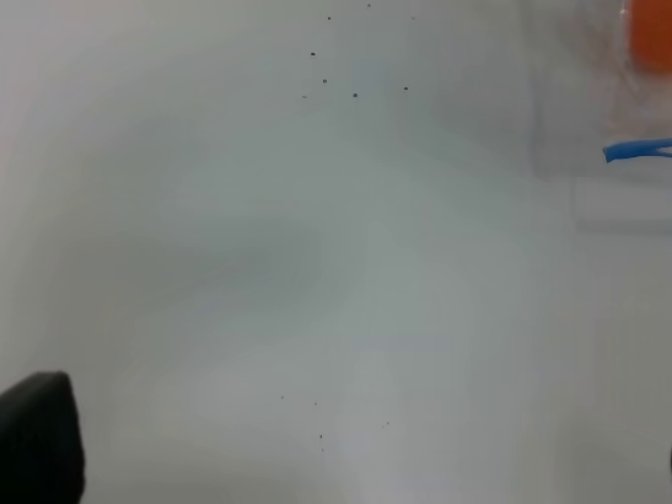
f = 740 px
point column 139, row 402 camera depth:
37.3 cm
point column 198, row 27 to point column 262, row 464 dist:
29.2 cm
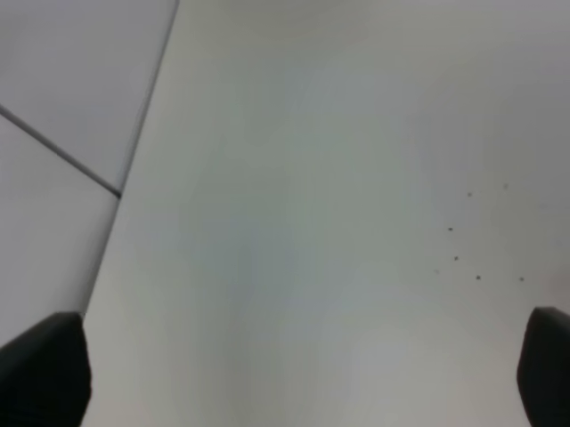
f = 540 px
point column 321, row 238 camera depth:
48.3 cm
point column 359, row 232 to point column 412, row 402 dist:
14.6 cm
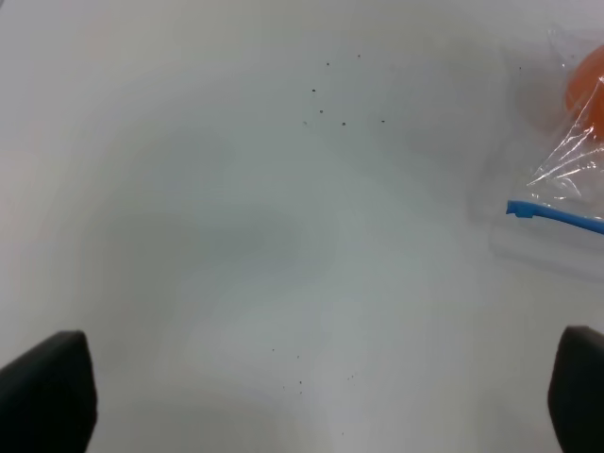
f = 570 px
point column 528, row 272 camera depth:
40.6 cm
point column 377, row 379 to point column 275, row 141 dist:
20.6 cm
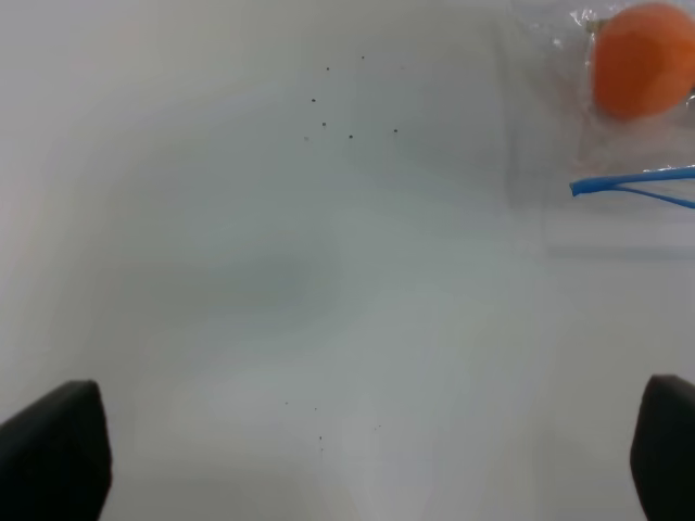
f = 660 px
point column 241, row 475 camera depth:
35.1 cm
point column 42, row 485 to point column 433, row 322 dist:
31.2 cm
